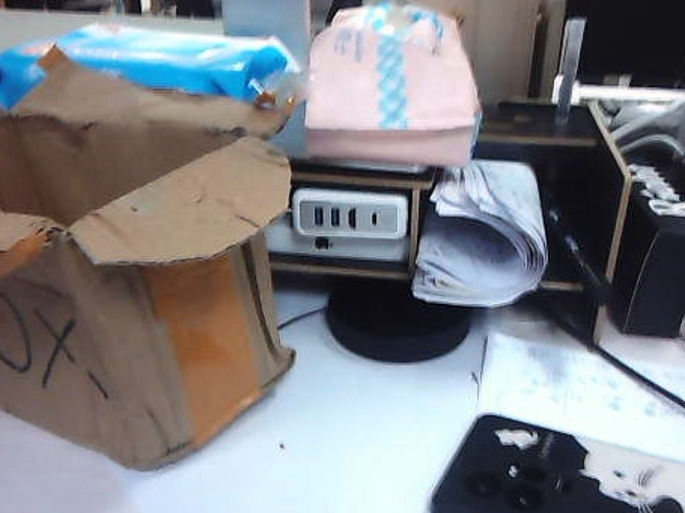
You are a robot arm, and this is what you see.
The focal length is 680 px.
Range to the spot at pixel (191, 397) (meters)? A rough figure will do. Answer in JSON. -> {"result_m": 0.34}
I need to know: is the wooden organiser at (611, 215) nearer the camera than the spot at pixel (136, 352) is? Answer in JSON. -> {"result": false}
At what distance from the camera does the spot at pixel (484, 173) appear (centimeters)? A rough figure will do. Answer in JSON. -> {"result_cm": 46}
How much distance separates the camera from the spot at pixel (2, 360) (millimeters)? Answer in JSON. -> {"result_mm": 377}
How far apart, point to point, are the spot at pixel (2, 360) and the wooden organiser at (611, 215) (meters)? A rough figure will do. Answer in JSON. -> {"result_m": 0.37}
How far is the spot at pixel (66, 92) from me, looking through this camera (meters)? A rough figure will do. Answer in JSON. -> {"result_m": 0.45}
